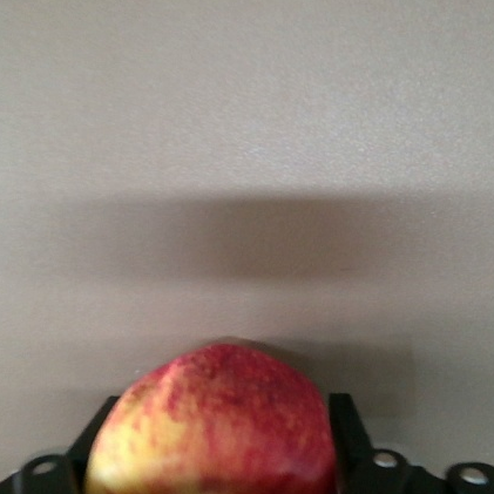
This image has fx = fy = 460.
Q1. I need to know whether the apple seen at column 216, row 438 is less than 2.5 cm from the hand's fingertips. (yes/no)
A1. No

